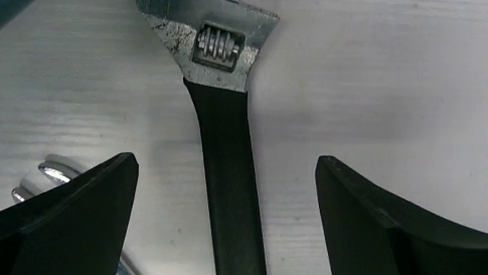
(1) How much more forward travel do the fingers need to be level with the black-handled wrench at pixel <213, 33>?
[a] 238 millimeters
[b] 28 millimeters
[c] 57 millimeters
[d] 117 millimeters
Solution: [b] 28 millimeters
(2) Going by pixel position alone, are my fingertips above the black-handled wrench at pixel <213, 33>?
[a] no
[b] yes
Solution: [a] no
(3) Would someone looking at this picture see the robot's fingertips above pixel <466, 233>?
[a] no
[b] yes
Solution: [b] yes
